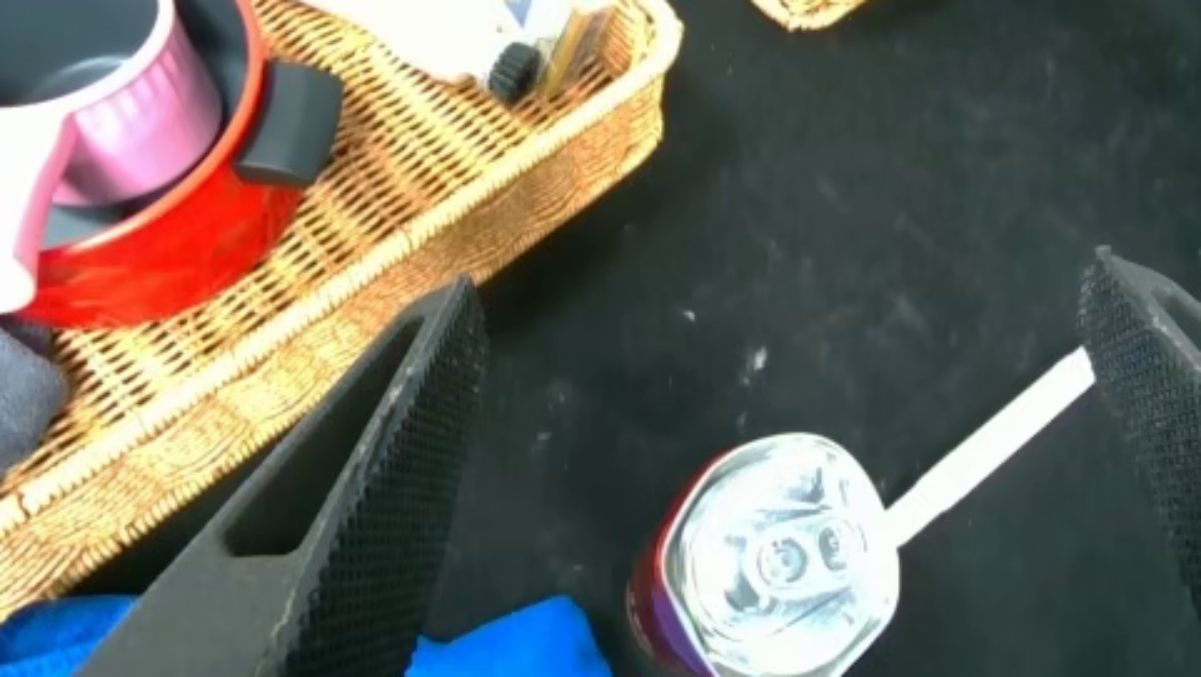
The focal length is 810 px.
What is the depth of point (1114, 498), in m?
0.349
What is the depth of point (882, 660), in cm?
31.0
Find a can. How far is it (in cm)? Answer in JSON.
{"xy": [762, 593], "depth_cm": 17.0}
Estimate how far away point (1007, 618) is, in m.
0.324
